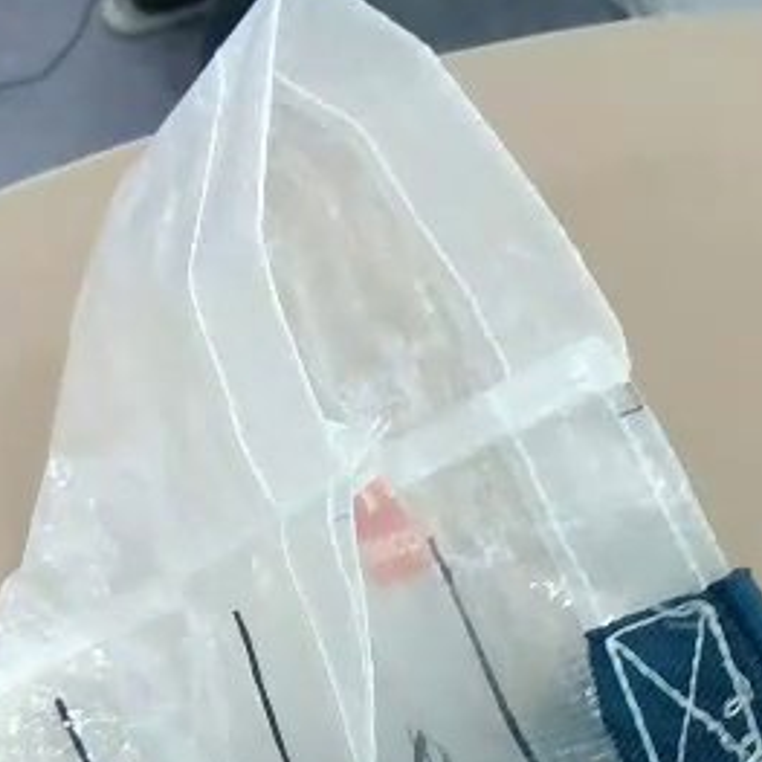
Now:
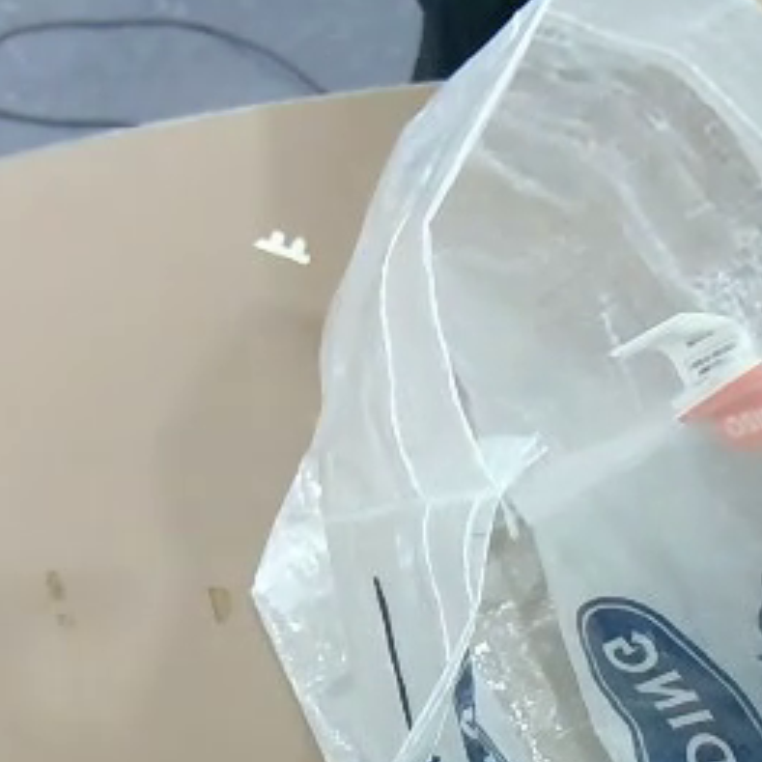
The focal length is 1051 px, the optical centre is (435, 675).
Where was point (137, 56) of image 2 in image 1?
out of view
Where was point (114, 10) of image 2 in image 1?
out of view
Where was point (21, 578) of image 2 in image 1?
out of view
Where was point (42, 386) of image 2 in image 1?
out of view
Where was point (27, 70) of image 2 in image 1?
out of view
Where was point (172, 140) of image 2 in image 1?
out of view
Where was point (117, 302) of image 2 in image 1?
out of view
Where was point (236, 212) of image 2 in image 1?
out of view
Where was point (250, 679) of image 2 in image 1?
out of view
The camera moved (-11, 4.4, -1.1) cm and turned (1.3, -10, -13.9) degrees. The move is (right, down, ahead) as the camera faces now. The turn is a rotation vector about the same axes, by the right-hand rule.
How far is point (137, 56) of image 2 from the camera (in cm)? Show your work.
Match in image 1: out of view, so can't triangulate
Estimated depth ≈ 121.2 cm
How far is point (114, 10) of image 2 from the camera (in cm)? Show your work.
Match in image 1: out of view, so can't triangulate
Estimated depth ≈ 120.8 cm
